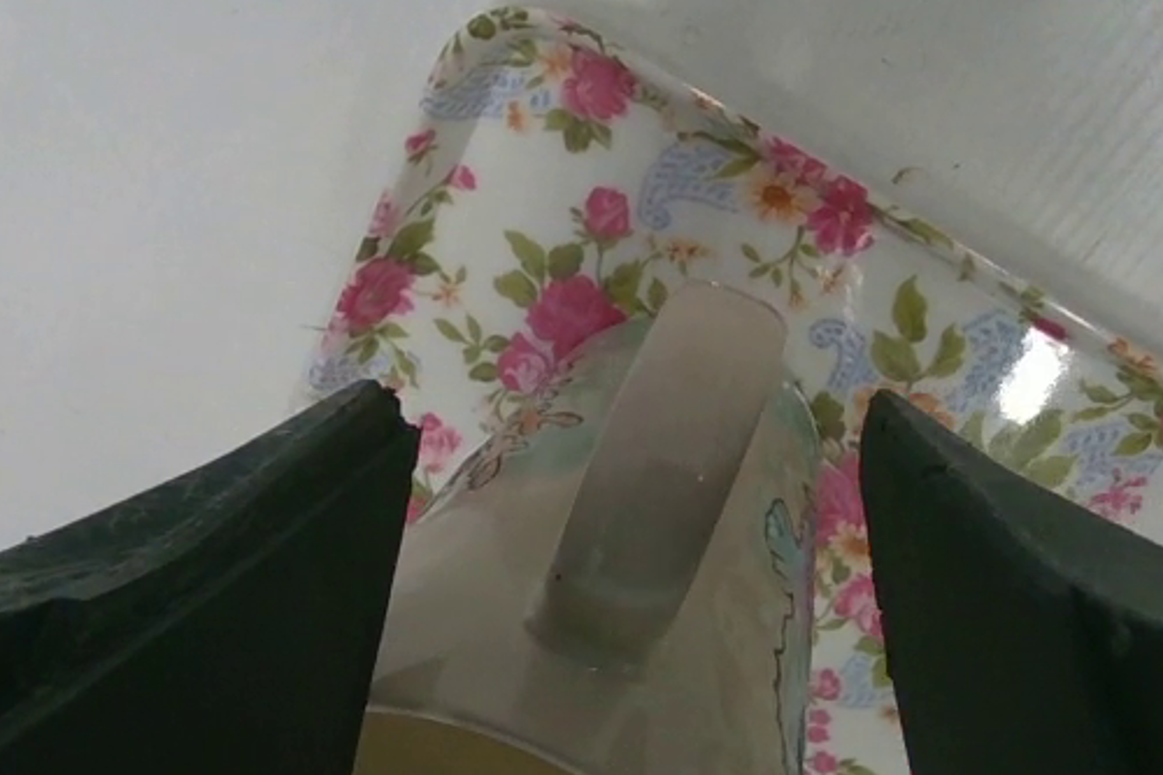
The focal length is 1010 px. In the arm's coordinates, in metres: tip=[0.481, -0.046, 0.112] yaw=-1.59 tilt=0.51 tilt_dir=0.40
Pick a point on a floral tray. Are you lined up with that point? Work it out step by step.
Floral tray: pixel (589, 189)
Spot straight below the gripper: (737, 200)
Error right in the image ≈ -0.036 m
Error up in the image ≈ 0.000 m
Image right, in the arm's axes = (cos(yaw), sin(yaw)) = (cos(-1.59), sin(-1.59)) = (-0.019, -1.000)
Image up, in the arm's axes = (-sin(yaw), cos(yaw)) = (1.000, -0.019)
Move = error right × image right + error up × image up = -0.036 × (-0.019, -1.000) + 0.000 × (1.000, -0.019) = (0.001, 0.036) m
Target = tip + move = (0.481, -0.046) + (0.001, 0.036) = (0.482, -0.010) m
Distance to move = √(0.001² + 0.036²) = 0.036 m
Lined up (within 0.02 m)? 0.036 ≥ 0.02, so no
